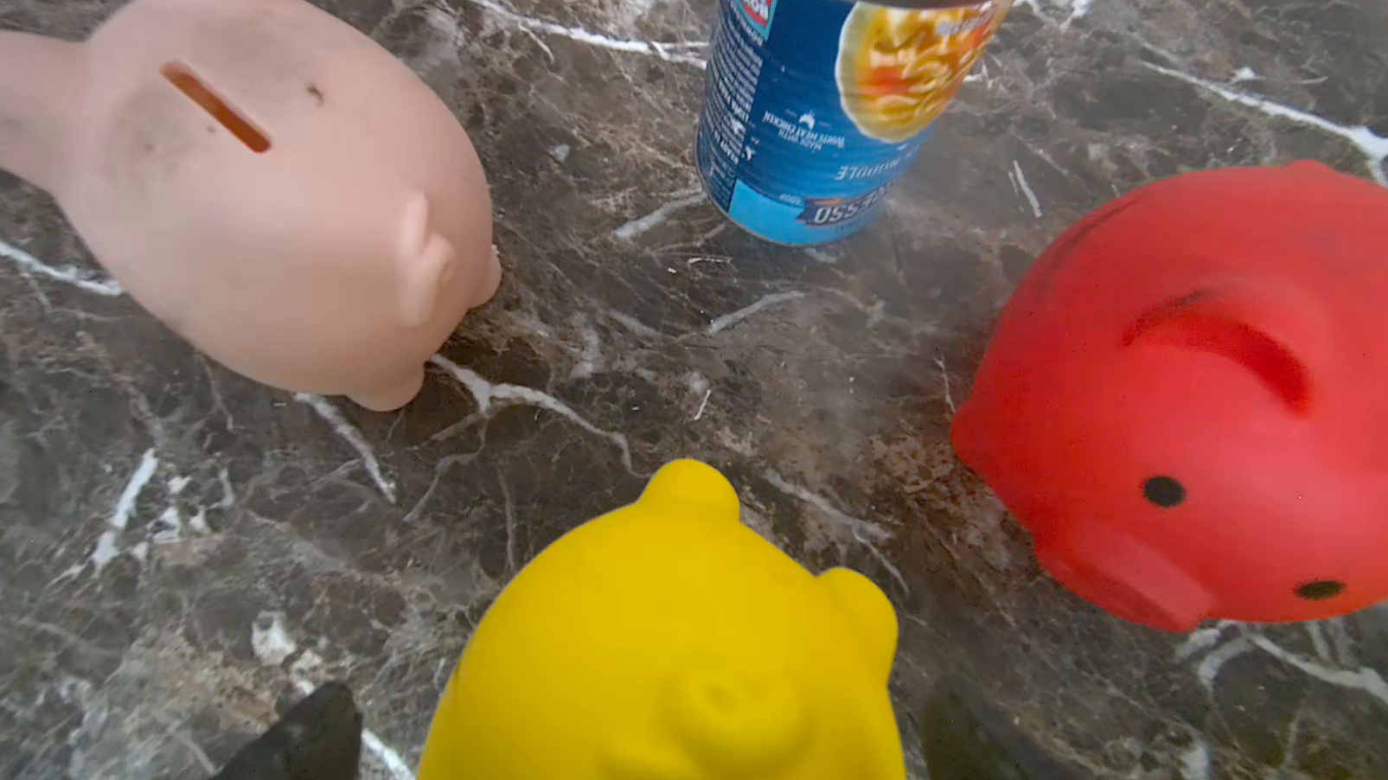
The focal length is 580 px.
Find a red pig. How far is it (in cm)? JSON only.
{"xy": [1217, 417], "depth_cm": 12.4}
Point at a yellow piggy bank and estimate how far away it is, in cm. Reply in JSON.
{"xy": [663, 751], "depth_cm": 8.5}
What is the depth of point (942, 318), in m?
0.230
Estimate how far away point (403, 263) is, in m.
0.148
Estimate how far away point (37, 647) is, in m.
0.192
